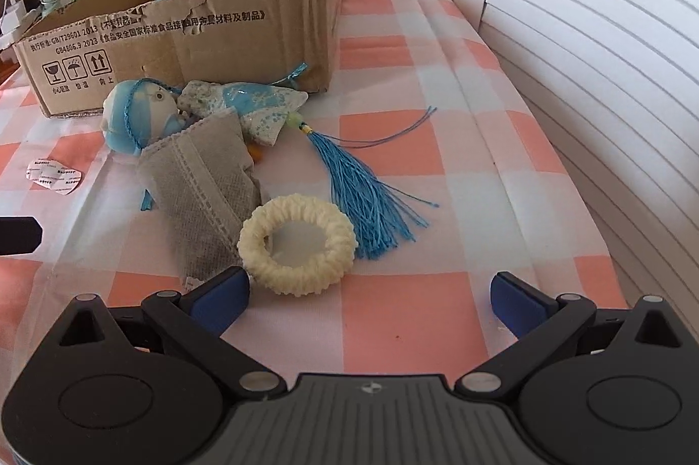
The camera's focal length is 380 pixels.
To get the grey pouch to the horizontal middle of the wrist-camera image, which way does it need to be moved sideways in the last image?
right
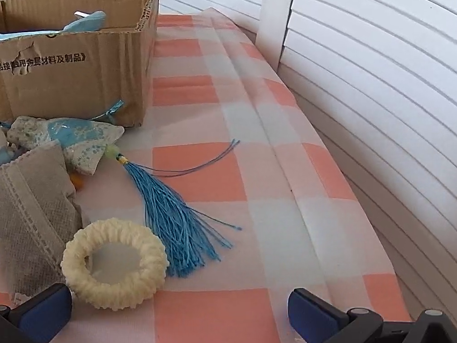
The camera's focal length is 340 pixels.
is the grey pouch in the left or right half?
left
